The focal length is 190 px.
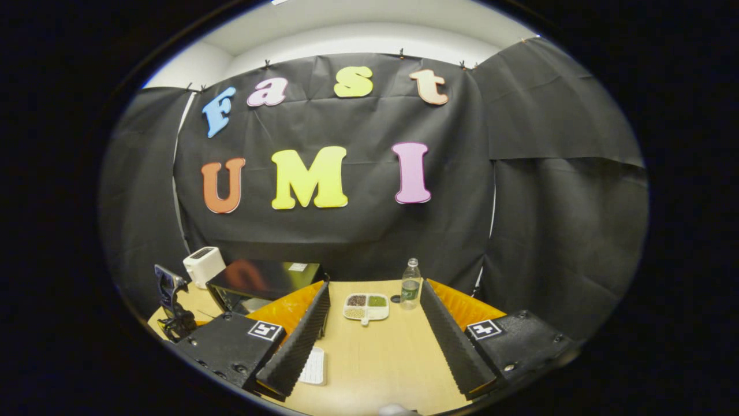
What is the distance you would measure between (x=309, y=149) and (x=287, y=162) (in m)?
0.117

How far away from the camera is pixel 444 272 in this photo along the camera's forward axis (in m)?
0.821

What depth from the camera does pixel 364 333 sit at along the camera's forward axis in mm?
478

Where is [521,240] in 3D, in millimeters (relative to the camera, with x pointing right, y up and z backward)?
(631, -134, -575)

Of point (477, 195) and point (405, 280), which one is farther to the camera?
point (477, 195)

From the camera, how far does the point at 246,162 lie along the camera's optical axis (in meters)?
0.696

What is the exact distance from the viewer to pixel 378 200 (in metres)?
0.757

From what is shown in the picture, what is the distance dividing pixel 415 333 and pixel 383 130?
88.1 cm

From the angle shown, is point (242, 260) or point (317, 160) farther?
point (317, 160)

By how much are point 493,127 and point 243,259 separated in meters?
1.285

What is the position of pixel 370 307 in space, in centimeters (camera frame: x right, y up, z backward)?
(-0.1, -39.8, -59.5)

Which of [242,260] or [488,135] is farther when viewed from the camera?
[488,135]

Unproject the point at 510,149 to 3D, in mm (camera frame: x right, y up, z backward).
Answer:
(597, 301, -579)

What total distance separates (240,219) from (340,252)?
20.41 inches

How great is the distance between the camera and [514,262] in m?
0.597

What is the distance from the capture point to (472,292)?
85.5cm

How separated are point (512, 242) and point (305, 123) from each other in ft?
3.599

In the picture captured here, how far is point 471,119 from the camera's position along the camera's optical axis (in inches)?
27.93

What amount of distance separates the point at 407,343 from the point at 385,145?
2.746ft

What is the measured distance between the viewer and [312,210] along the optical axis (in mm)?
747

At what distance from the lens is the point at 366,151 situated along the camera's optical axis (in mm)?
735
